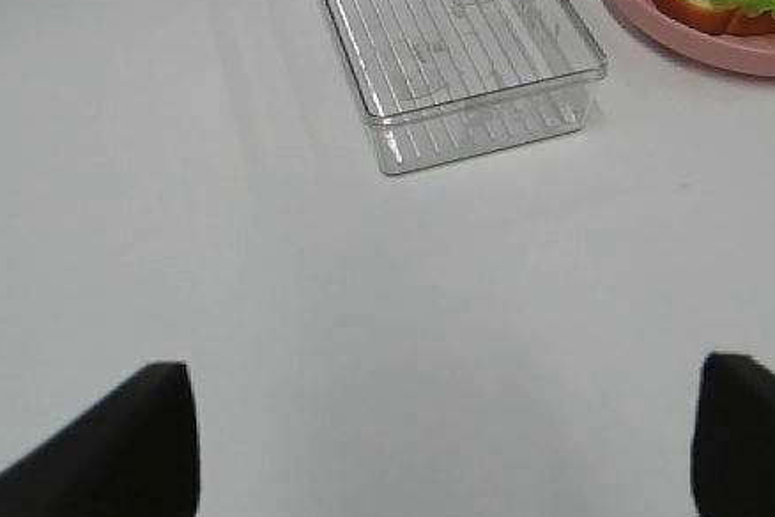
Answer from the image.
Which way should I jog the tool to line it up with the plate at <767, 55>, left or right? right
Along the approach direction, how far is the plate at <767, 55> past the fingertips in mm? 391 millimeters
